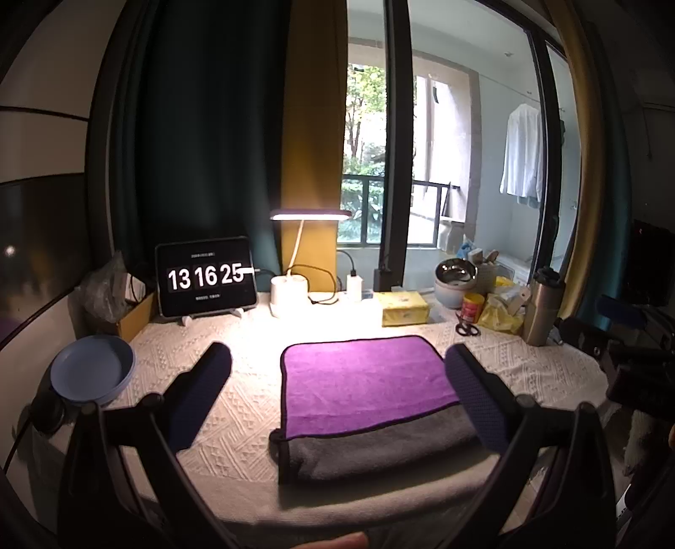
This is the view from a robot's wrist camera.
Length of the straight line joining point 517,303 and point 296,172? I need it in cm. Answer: Close to 60.5cm.
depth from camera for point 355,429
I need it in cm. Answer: Roughly 30.3cm.
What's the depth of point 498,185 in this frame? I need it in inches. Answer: 85.3in.
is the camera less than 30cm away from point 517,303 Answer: no
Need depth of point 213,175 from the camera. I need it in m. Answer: About 0.557m from the camera.
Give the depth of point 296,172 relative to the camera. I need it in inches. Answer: 22.1in or so.
